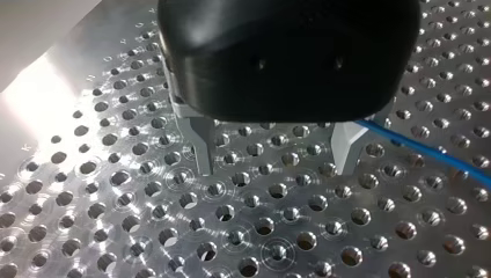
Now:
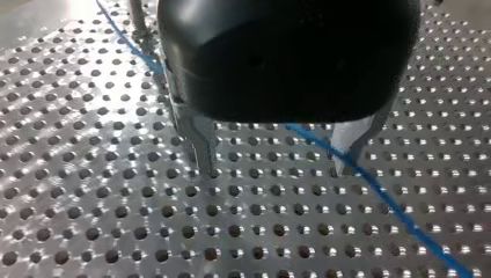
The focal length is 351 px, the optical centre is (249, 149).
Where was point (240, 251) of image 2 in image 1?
out of view
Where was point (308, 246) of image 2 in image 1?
out of view
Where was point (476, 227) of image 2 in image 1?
out of view
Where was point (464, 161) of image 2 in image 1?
out of view
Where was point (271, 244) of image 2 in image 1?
out of view
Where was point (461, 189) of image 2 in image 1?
out of view
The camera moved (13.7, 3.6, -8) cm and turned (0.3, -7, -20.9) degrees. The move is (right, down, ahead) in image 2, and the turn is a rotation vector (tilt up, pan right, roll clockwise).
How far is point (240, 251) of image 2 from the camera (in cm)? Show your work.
Match in image 1: out of view, so can't triangulate
Estimated depth ≈ 21.1 cm
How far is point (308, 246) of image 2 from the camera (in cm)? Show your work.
Match in image 1: out of view, so can't triangulate
Estimated depth ≈ 21.5 cm
